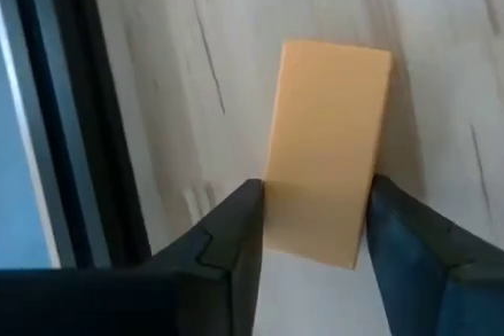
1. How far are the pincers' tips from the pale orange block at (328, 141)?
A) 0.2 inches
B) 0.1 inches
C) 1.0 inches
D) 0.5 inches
C
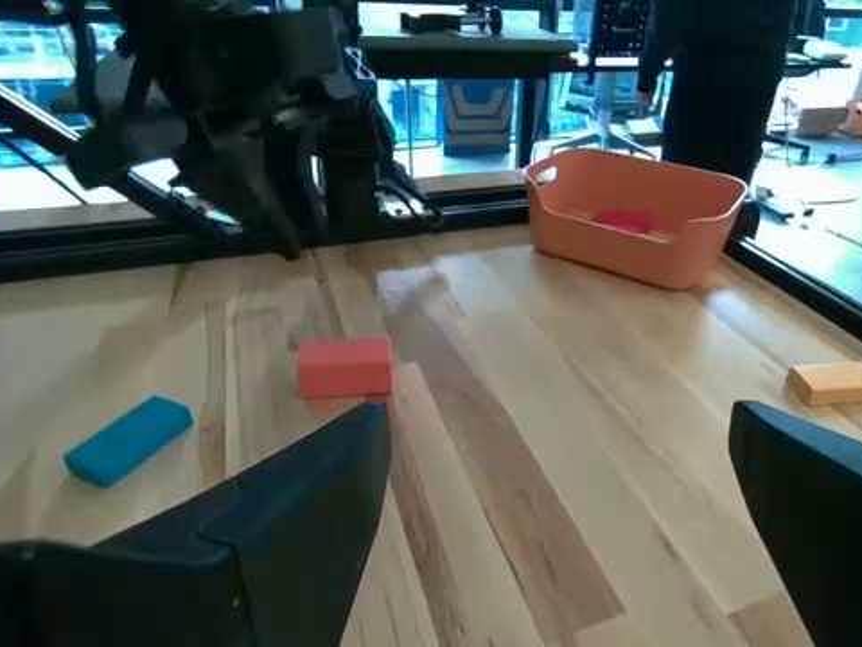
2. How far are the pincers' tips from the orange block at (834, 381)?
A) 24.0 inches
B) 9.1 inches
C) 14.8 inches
C
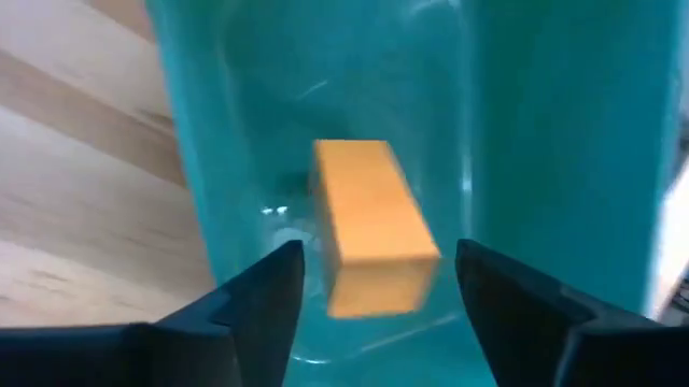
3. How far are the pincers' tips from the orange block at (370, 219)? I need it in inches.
0.6 inches
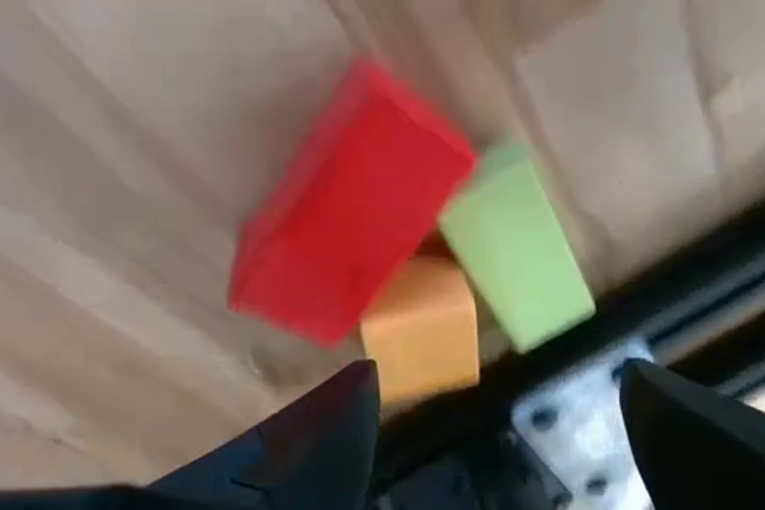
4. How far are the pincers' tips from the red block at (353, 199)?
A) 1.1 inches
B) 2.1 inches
B
